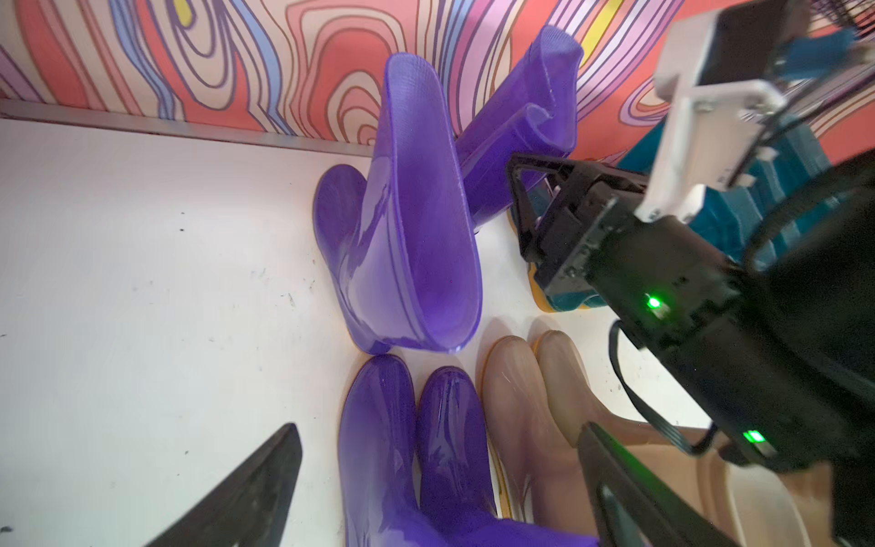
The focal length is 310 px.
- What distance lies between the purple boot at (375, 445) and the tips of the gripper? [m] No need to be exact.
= 0.25
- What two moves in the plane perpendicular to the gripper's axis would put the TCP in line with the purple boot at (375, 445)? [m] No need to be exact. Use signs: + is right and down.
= -0.06, 0.20
